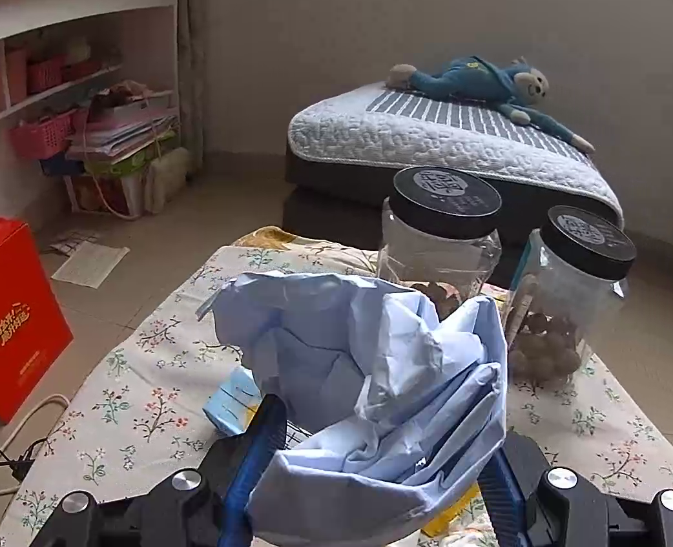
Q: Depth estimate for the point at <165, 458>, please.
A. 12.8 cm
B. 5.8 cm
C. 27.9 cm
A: C. 27.9 cm
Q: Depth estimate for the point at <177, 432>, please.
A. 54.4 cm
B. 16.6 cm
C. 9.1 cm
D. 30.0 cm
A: D. 30.0 cm
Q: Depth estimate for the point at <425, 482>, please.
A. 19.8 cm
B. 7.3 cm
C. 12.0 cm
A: B. 7.3 cm
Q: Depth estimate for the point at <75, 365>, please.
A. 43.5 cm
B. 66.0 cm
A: B. 66.0 cm
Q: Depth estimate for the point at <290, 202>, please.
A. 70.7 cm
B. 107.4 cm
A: A. 70.7 cm
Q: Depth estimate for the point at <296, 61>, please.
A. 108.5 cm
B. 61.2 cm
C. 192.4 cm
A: A. 108.5 cm
